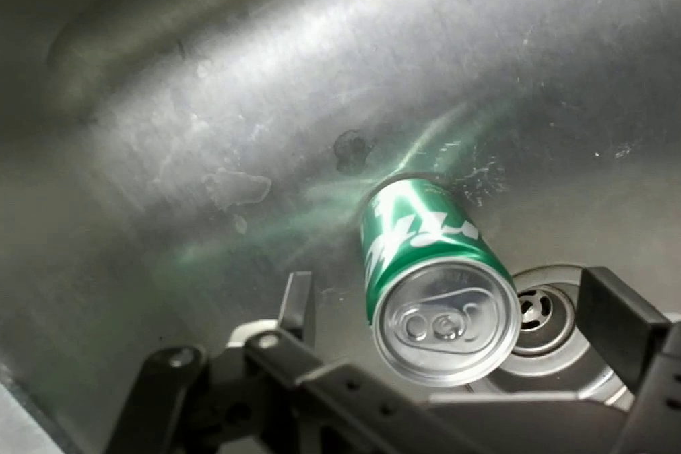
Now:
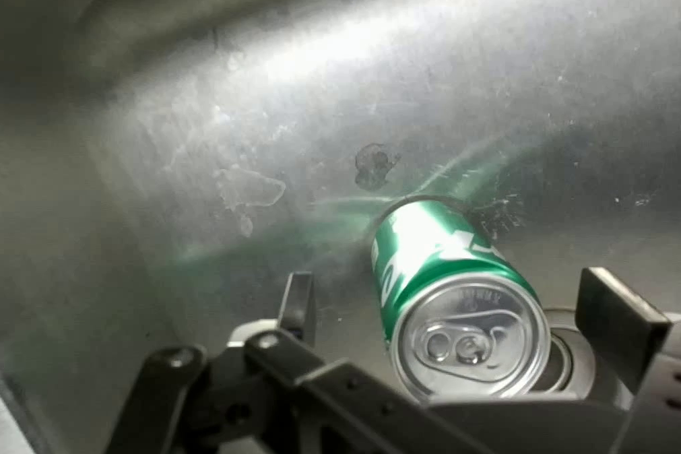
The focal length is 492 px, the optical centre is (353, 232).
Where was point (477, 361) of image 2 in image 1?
[454, 336]
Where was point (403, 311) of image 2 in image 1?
[380, 297]
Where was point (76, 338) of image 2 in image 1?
[92, 354]
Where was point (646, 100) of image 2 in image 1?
[616, 51]
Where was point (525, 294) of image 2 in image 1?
[495, 273]
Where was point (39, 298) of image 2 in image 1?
[52, 324]
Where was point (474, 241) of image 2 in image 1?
[446, 222]
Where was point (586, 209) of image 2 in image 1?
[567, 167]
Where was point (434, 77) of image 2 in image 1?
[400, 58]
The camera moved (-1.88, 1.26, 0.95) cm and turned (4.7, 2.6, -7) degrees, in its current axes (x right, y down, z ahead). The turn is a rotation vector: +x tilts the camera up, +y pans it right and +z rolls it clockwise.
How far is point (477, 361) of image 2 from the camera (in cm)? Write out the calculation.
Match in image 1: (454, 336)
Lens distortion: small
With the camera's turn undone = (454, 336) rotated by (-4.7, -2.6, 7) degrees = (417, 388)
Parallax in x = 417 - 477 = -60 px
Pixels from centre = 417 - 353 = 64 px
Depth = (focal length × move right - pixels from centre × move ahead) / parallax = (492 × (-1.88) - 64 × 0.95) / (-60) = (-924.96 - 60.8) / (-60) = -985.76 / (-60) = 16.4 cm
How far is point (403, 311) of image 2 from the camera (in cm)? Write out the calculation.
Match in image 1: (380, 297)
Lens distortion: small
With the camera's turn undone = (380, 297) rotated by (-4.7, -2.6, 7) degrees = (347, 340)
Parallax in x = 347 - 403 = -56 px
Pixels from centre = 347 - 353 = -6 px
Depth = (focal length × move right - pixels from centre × move ahead) / parallax = (492 × (-1.88) - (-6) × 0.95) / (-56) = (-924.96 - (-5.7)) / (-56) = -919.26 / (-56) = 16.4 cm
